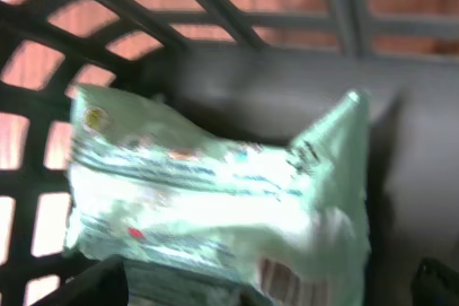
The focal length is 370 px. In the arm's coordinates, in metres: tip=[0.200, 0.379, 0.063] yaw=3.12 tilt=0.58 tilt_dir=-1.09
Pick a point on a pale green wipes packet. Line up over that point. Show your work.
Pale green wipes packet: pixel (237, 211)
Going straight down, the gripper lands at: (266, 277)
Offset right in the image ≈ -0.010 m
Offset up in the image ≈ 0.017 m
Image right, in the arm's axes = (cos(yaw), sin(yaw)) = (cos(3.12), sin(3.12)) = (-1.000, 0.022)
Image up, in the arm's axes = (-sin(yaw), cos(yaw)) = (-0.022, -1.000)
Move = offset right × image right + offset up × image up = -0.010 × (-1.000, 0.022) + 0.017 × (-0.022, -1.000) = (0.010, -0.017) m
Goal = tip + move = (0.200, 0.379) + (0.010, -0.017) = (0.210, 0.362) m
Length of the move = √(0.010² + (-0.017)²) = 0.01972 m
Lined up to begin with (within 0.02 m)? 0.01972 < 0.02, so yes
